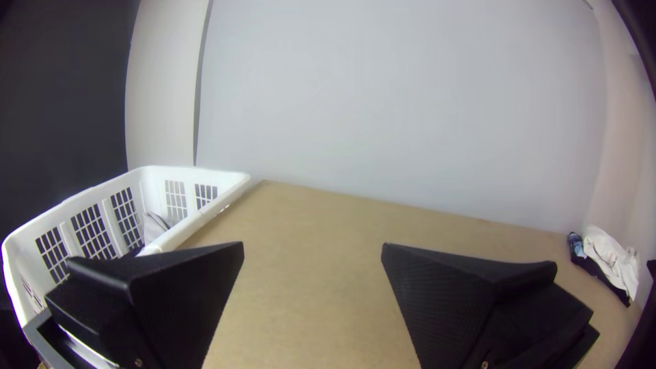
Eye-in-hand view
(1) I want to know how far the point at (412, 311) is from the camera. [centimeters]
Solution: About 7.7 cm
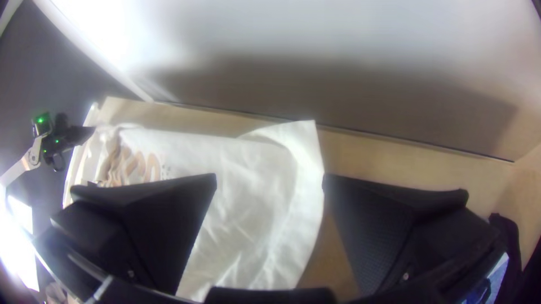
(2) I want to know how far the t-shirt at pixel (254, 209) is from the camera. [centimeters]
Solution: About 15.0 cm
